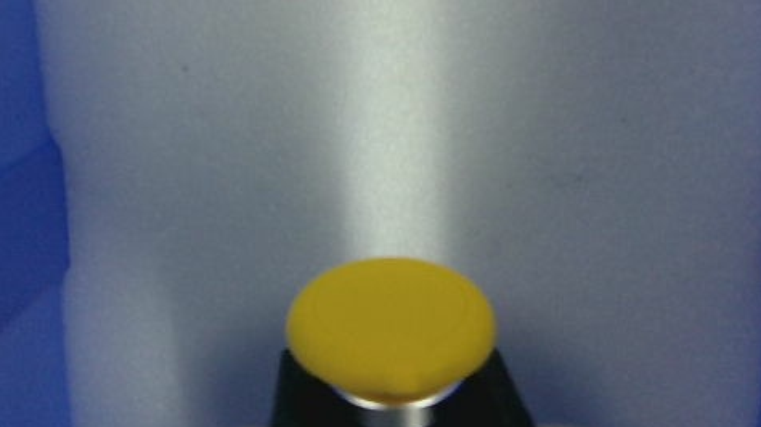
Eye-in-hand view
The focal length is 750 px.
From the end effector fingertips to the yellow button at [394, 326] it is 2.4 centimetres.
